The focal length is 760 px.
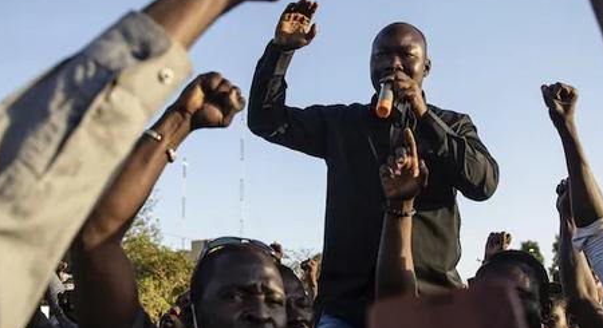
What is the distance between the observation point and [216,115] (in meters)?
3.03

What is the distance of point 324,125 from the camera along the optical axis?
4389 millimetres

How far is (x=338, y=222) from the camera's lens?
4051mm

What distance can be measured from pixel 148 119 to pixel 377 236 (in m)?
2.67

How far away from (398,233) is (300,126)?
1.16 meters

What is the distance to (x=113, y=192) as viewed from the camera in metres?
2.68

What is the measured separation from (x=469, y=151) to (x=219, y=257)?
1521mm

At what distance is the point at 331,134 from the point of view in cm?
430

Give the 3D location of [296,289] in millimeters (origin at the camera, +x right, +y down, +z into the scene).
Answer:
(-26, 773, 4666)

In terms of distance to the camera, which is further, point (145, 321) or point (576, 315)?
point (576, 315)

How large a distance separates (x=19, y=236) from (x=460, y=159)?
120 inches

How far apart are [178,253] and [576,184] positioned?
3379 cm

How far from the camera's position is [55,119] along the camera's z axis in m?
1.28

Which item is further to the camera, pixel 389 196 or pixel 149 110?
pixel 389 196

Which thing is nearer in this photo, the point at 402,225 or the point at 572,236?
the point at 402,225

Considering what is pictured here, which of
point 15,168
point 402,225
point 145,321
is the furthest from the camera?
point 402,225

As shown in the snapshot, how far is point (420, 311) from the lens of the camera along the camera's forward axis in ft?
3.27

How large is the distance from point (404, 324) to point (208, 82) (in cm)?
219

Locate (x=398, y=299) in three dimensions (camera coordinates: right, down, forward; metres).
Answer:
(0.13, 0.18, 1.02)

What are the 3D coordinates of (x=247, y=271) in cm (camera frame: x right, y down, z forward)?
(-23, 46, 327)

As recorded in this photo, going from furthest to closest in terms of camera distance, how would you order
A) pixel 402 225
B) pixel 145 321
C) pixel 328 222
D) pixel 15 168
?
pixel 328 222 > pixel 402 225 > pixel 145 321 > pixel 15 168

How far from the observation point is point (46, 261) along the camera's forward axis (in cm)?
129

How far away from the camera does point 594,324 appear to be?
14.1 feet
